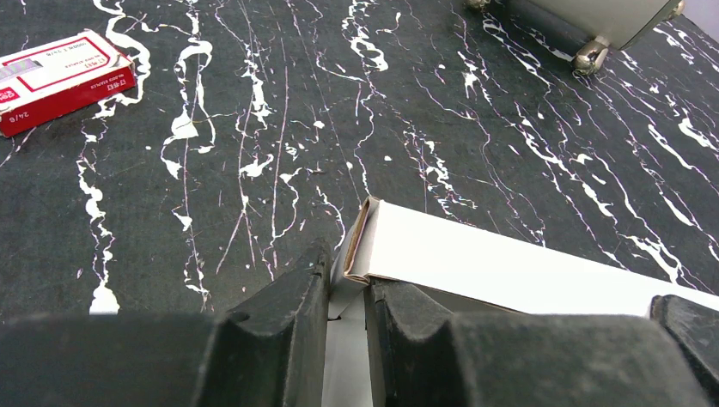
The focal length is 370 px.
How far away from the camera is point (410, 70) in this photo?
0.972ft

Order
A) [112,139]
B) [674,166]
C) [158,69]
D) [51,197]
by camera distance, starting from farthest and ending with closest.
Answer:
[674,166], [158,69], [112,139], [51,197]

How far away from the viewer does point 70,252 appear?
0.156 meters

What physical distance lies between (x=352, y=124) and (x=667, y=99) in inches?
13.77

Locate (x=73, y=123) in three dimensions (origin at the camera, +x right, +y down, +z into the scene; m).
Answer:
(-0.152, -0.043, 0.193)

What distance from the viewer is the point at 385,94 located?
10.68 inches

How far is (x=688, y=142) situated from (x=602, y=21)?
0.136m

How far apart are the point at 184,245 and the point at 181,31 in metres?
0.170

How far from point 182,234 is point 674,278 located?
29.4 centimetres

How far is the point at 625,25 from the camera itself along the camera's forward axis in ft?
1.036

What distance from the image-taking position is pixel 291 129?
0.753 feet

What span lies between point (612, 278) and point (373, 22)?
28.6cm

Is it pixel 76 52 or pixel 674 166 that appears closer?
pixel 76 52

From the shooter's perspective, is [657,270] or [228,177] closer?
[228,177]

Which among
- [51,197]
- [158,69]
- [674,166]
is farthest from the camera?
[674,166]

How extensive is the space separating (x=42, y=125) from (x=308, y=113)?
14.3 cm

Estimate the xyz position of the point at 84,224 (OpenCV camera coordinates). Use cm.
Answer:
(-12.5, 1.0, 16.4)

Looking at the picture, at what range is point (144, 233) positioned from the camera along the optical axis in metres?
0.169

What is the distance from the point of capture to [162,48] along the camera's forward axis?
24.2 cm

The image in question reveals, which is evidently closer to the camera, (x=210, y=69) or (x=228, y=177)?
(x=228, y=177)

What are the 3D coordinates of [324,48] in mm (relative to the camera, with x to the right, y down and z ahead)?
(-27, -119, 285)

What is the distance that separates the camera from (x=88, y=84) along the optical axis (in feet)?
0.635

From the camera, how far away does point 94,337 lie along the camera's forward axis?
0.104ft
